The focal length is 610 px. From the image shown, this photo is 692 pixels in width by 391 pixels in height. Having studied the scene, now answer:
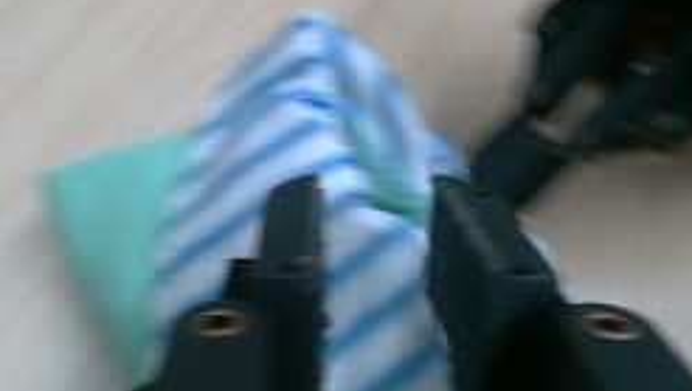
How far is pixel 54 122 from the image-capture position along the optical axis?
0.745 feet

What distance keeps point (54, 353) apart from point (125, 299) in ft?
0.11

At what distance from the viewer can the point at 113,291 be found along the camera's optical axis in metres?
0.17

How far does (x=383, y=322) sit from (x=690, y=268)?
0.18 metres

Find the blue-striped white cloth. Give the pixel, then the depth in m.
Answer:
(347, 203), 0.121 m

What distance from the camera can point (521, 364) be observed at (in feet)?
0.26

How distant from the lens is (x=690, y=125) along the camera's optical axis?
0.17 meters

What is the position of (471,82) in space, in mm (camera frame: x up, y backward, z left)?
(52, -283, -57)

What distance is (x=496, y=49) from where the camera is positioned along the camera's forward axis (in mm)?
300

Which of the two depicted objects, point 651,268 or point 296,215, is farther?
point 651,268

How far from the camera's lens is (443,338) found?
4.54 inches

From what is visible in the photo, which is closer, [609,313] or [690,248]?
[609,313]

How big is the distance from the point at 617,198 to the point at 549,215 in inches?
1.38

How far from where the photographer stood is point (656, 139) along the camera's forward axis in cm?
17.8

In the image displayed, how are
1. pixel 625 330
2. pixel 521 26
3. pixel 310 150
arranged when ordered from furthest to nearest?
1. pixel 521 26
2. pixel 310 150
3. pixel 625 330

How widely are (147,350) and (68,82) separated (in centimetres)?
12.5

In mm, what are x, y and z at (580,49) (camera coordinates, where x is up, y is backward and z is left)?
(45, -191, -73)

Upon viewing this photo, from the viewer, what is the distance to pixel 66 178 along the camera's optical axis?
0.18 metres
